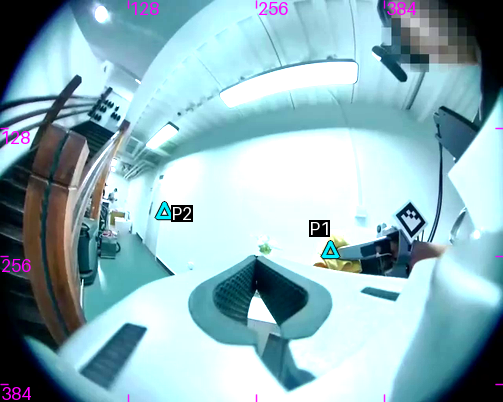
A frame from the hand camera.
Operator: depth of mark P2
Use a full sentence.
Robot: The image puts mark P2 at a depth of 2.08 m.
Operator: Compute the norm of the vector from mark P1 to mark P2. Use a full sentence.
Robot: As the crow flies, mark P1 to mark P2 is 2.72 m.
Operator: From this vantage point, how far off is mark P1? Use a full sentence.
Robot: The distance from the camera to mark P1 is 0.19 m.
